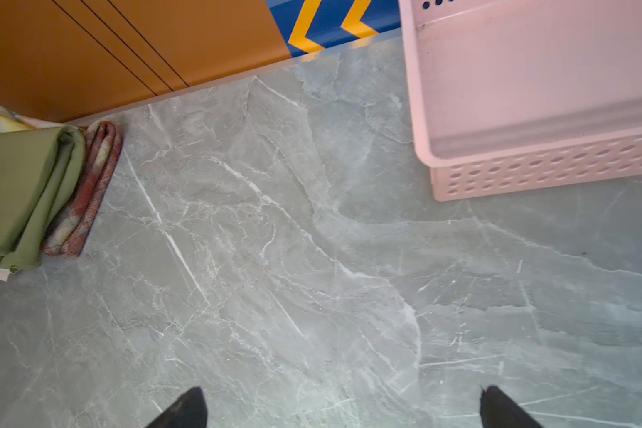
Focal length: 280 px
the pink perforated basket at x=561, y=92 offset above or below gripper aim (wrist camera): Up 86 mm
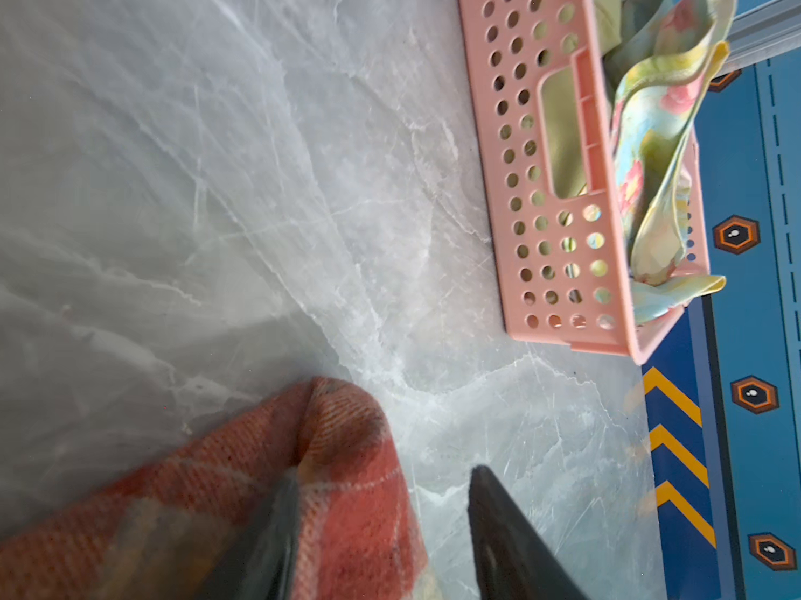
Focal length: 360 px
the cloth at x=129, y=550 offset above or below gripper aim (wrist camera): Down 12 mm
